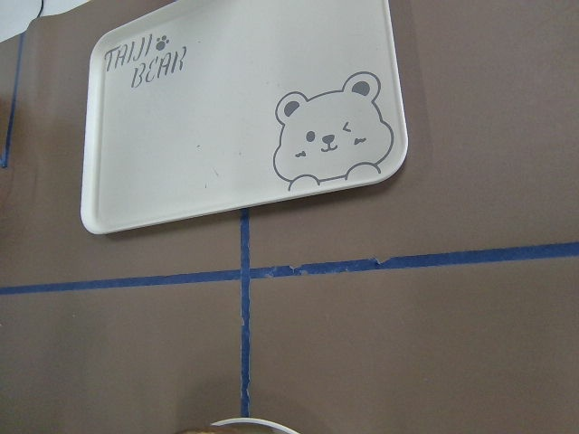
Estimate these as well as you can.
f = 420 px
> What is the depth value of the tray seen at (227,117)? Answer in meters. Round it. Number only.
0.45
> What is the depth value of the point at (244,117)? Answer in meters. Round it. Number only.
0.44
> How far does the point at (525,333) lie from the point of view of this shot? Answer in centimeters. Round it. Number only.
30
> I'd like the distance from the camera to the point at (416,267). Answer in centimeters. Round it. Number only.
34
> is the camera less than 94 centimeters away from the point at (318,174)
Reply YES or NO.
YES.
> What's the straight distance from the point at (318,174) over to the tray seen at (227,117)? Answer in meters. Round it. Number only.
0.13
